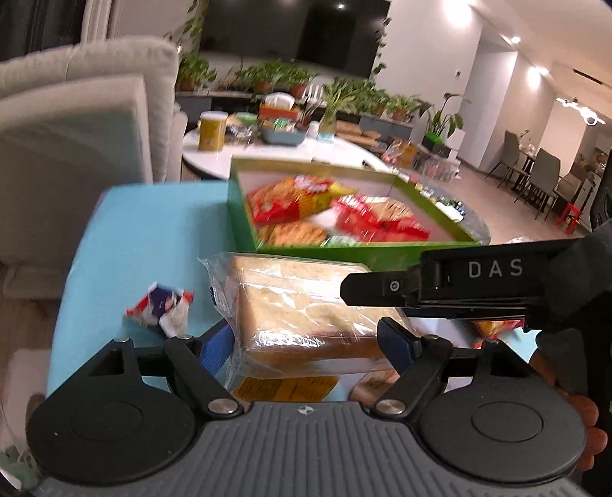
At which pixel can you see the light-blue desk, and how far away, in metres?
[153, 237], 0.293 metres

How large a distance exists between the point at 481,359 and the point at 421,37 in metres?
3.313

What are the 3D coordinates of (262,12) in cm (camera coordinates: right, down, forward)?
(-35.3, -194.1, 164.3)

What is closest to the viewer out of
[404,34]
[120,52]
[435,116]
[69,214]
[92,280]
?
[92,280]

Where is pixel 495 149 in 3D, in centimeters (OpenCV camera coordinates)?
(289.4, -163.6, 346.0)

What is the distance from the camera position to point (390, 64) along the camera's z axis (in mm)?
2295

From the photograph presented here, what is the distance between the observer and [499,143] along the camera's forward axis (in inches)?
134.05

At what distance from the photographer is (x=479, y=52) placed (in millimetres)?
2767

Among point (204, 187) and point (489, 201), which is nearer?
point (204, 187)

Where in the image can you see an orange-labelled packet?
(285,388)

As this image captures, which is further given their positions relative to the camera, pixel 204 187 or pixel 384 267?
pixel 204 187

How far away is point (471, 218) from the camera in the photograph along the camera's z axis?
108.9 cm

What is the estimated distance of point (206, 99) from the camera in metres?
1.855

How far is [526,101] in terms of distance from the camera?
9.868ft

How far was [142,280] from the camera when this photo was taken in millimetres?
241

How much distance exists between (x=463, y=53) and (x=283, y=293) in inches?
149.99

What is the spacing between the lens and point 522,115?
3162 millimetres

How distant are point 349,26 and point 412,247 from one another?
263.0cm

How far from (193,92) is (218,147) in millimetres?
1489
